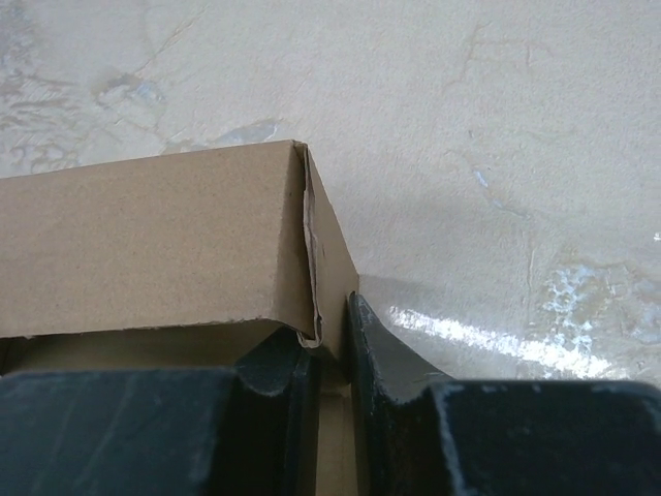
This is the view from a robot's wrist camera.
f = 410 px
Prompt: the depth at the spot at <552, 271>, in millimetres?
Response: Roughly 165 mm.

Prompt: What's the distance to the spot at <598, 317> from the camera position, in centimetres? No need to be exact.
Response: Maybe 16 cm.

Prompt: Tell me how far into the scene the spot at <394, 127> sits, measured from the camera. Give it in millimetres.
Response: 197 mm or so.

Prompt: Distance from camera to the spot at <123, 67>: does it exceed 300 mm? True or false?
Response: False.

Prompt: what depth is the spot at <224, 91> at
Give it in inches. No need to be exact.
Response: Estimated at 9 in.

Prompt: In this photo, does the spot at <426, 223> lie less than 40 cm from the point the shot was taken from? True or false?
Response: True.

